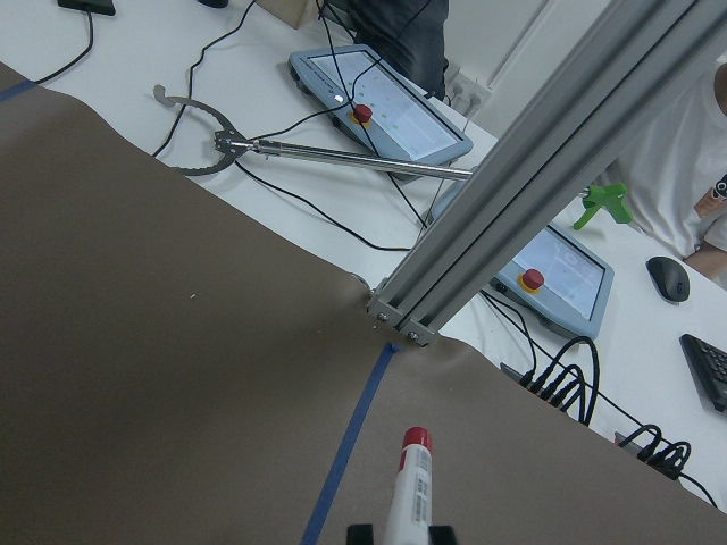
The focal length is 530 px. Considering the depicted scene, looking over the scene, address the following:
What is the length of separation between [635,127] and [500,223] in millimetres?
105

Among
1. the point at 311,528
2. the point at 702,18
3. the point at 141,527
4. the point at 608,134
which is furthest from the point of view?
the point at 311,528

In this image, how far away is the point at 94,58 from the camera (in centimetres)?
68.7

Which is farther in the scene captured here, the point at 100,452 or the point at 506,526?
the point at 506,526

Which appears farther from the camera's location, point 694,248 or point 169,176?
point 694,248

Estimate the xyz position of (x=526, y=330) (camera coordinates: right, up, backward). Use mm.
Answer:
(224, -77, -723)

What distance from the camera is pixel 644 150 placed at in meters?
1.255

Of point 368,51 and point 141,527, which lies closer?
point 141,527

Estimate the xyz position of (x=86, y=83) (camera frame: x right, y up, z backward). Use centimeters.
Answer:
(-34.4, 23.8, -65.4)

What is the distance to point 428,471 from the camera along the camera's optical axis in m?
0.213

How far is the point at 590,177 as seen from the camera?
1.117 ft

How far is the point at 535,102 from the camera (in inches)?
12.91

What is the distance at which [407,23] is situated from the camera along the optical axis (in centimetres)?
113.7

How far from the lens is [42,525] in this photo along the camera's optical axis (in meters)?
0.283

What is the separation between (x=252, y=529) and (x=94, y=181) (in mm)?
302

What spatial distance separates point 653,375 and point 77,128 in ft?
2.754

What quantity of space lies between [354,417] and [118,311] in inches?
7.54

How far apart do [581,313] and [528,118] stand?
51.4 centimetres

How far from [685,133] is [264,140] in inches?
40.31

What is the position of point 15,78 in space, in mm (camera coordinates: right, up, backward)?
(-309, 174, -465)

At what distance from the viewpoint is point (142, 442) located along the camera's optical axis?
13.06 inches

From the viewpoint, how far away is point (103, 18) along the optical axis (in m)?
0.746

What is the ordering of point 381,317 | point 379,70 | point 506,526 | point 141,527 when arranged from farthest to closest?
point 379,70, point 381,317, point 506,526, point 141,527
